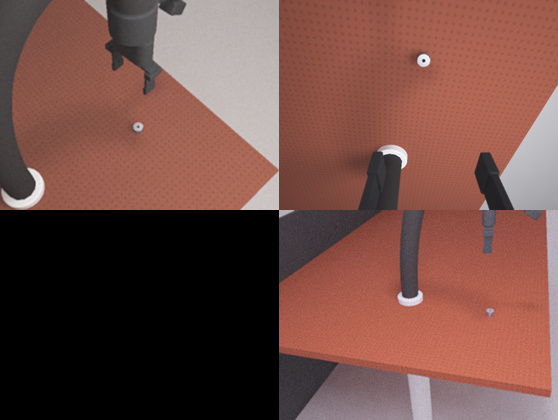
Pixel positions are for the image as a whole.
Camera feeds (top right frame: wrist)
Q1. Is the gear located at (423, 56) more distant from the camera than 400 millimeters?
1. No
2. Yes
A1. 1. No

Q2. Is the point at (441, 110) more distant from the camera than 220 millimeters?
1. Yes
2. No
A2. 1. Yes

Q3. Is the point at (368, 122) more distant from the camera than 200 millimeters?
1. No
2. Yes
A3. 2. Yes

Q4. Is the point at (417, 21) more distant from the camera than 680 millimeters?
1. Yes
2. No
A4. 2. No

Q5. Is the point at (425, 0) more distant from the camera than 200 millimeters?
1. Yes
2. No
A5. 1. Yes

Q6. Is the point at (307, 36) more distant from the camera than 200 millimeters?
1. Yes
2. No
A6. 1. Yes

